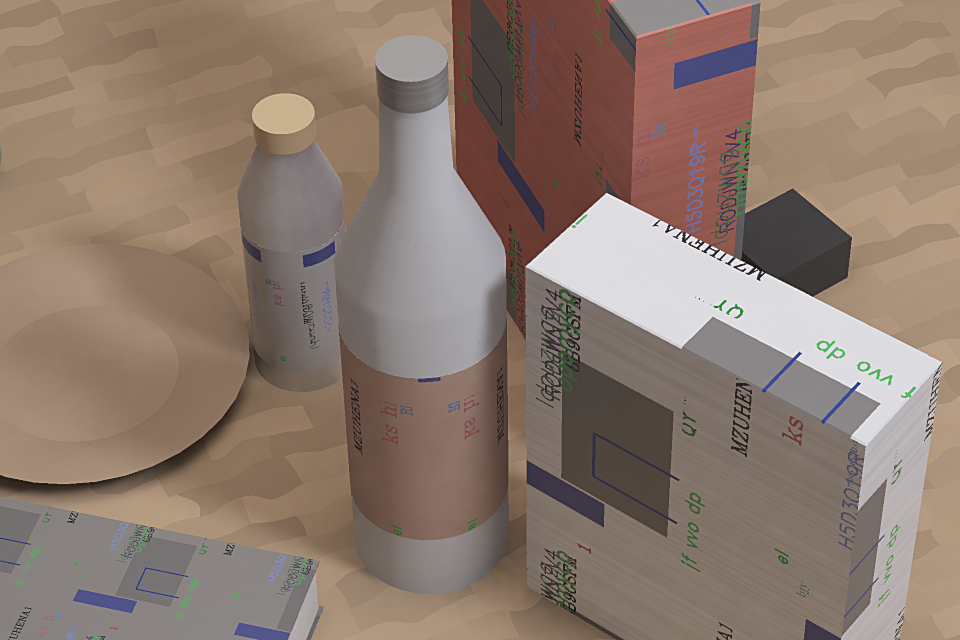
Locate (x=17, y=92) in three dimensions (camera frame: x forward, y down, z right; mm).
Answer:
(1569, -132, -268)

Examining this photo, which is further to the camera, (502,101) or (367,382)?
(502,101)

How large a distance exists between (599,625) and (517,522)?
0.256ft

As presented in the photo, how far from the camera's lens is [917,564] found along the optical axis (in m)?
1.31

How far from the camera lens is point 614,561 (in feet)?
4.07

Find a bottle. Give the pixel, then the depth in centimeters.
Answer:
(291, 247), 132.4 centimeters

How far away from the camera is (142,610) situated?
1251 mm

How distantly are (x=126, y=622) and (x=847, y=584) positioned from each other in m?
0.34

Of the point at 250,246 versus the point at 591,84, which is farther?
the point at 250,246

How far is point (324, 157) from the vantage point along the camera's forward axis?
1.32 m

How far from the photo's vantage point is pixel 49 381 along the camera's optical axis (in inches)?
55.07

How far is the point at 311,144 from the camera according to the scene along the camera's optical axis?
4.288 ft

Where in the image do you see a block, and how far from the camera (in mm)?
(796, 244), 1426 mm

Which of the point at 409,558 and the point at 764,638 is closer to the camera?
the point at 764,638

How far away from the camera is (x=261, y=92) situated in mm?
1565

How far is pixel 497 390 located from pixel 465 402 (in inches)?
0.87

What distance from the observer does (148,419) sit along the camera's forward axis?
1.38 meters

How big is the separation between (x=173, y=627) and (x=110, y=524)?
72mm

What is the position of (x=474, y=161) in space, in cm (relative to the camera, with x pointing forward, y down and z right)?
(141.1, -8.3, -0.3)
